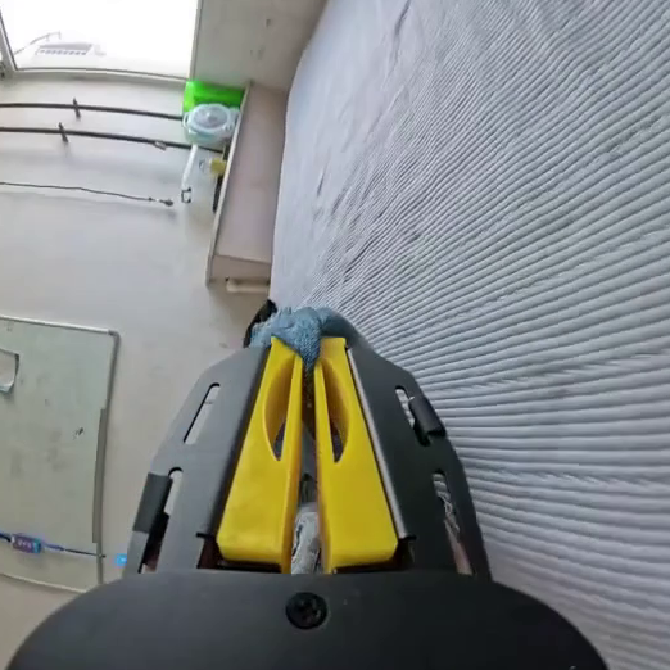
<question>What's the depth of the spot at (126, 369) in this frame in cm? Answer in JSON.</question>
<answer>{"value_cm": 150}</answer>
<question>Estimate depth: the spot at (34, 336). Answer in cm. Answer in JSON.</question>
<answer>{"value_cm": 136}</answer>
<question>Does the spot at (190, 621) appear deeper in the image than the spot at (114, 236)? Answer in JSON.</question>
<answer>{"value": false}</answer>
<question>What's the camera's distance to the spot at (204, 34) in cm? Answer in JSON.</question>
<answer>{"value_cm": 137}</answer>
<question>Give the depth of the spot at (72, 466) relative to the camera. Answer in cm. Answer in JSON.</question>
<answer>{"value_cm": 130}</answer>
